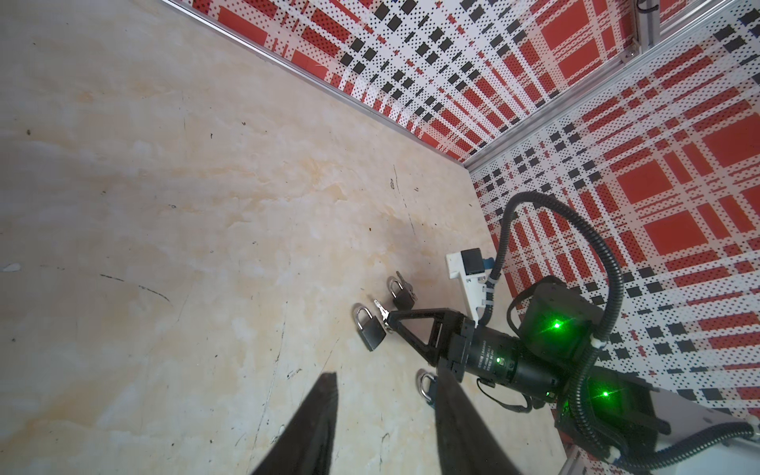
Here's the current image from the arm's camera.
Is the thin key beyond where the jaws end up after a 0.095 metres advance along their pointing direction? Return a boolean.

true

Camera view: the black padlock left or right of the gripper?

left

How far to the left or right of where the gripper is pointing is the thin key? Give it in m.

left: 0.002 metres

